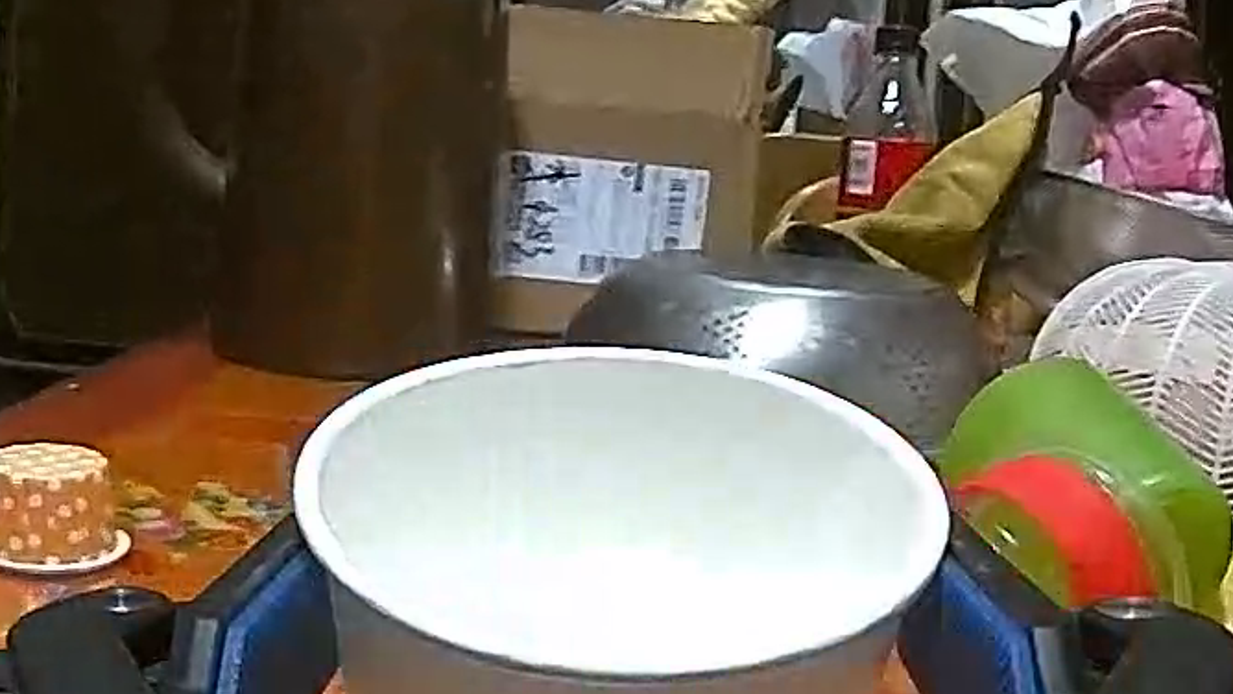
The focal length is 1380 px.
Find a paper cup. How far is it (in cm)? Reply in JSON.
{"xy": [624, 584], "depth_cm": 14.7}
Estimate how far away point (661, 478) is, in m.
0.15
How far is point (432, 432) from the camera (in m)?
0.14
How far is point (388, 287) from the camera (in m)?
0.66
